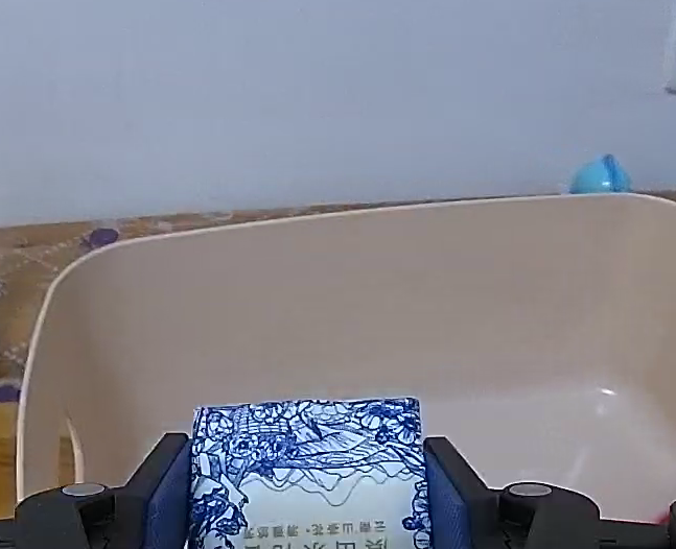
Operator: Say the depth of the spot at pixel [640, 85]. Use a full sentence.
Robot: Relative to the camera, the spot at pixel [640, 85] sits at a depth of 23.2 inches.
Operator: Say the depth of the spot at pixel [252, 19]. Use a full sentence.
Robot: Relative to the camera, the spot at pixel [252, 19] sits at a depth of 20.1 inches.
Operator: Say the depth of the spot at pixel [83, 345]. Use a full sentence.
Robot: Relative to the camera, the spot at pixel [83, 345] sits at a depth of 11.8 inches.
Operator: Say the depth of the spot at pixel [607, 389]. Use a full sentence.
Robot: Relative to the camera, the spot at pixel [607, 389] sits at a depth of 15.6 inches.
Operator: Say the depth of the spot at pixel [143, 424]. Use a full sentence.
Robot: Relative to the camera, the spot at pixel [143, 424] sits at a depth of 13.7 inches.
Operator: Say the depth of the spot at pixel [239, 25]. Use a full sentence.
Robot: Relative to the camera, the spot at pixel [239, 25] sits at a depth of 20.1 inches.
